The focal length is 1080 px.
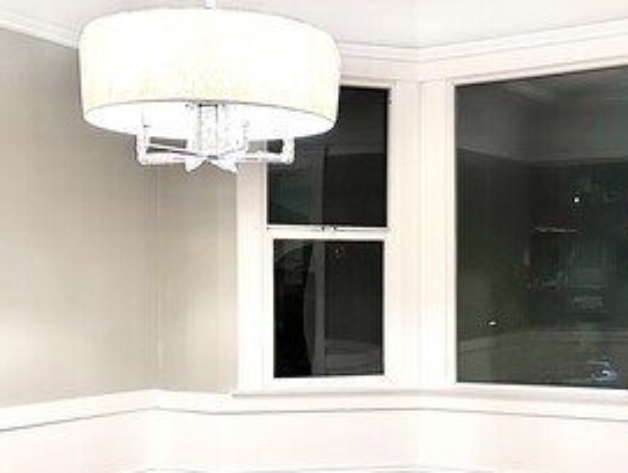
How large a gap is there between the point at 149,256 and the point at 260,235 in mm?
629

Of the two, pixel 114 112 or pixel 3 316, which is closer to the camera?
pixel 114 112

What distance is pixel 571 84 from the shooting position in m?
5.75

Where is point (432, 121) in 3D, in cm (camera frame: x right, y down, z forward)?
(66, -63, 600)

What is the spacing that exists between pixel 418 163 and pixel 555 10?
3.54 ft

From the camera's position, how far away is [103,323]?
559cm

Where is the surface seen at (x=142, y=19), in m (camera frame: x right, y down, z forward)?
(-0.46, -0.58, 2.98)

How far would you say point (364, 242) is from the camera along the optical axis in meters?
6.01

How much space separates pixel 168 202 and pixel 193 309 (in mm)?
605

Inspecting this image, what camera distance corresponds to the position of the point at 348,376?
593cm

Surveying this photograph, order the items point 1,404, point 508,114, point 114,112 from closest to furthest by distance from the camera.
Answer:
point 114,112 → point 1,404 → point 508,114

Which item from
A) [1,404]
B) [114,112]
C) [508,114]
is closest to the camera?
[114,112]

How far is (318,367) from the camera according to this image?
19.4 ft

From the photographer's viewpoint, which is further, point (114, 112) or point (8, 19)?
point (8, 19)

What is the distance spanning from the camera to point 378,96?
6099 mm

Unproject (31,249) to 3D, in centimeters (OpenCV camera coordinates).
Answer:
(-134, 6, 517)

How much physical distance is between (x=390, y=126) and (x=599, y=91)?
1.14m

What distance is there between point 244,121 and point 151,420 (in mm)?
3053

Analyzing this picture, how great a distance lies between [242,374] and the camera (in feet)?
18.8

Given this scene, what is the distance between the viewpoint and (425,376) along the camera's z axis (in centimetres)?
594

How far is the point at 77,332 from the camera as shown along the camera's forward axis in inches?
214

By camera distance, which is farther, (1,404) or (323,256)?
(323,256)

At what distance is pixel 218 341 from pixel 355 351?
0.77m
